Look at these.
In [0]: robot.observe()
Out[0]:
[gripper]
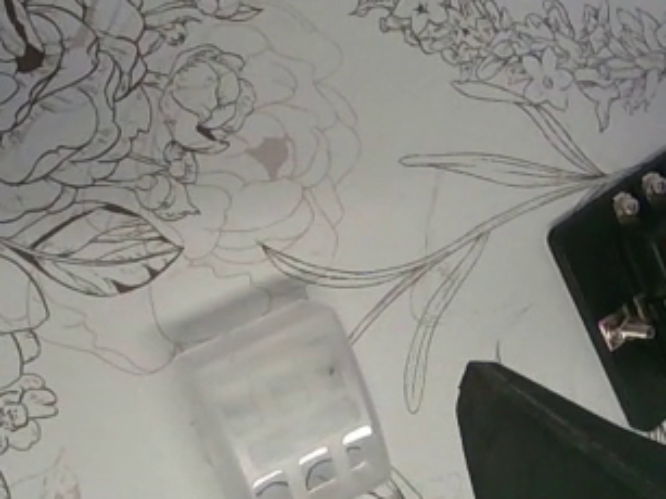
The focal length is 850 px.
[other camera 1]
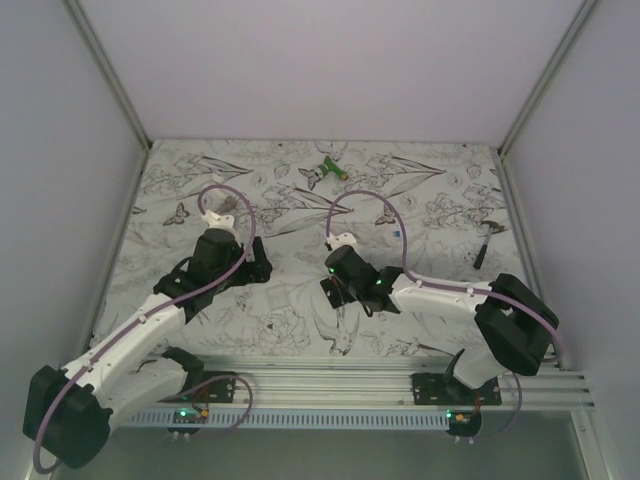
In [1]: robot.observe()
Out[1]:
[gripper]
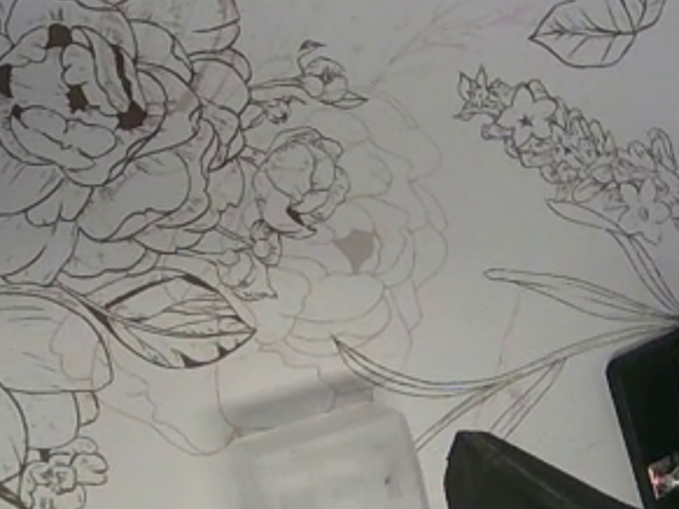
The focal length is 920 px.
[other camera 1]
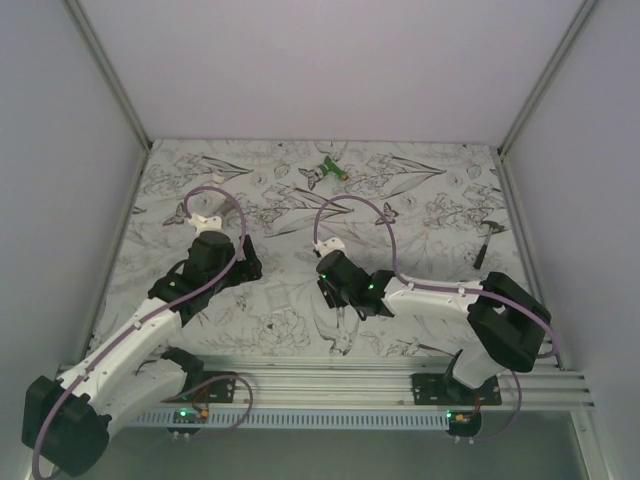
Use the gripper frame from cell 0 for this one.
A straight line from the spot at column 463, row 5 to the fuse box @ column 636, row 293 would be 0.118 meters long.
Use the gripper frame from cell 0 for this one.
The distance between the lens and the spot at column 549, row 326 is 0.309 meters.
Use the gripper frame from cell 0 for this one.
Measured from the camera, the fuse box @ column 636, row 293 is 0.314 meters away.
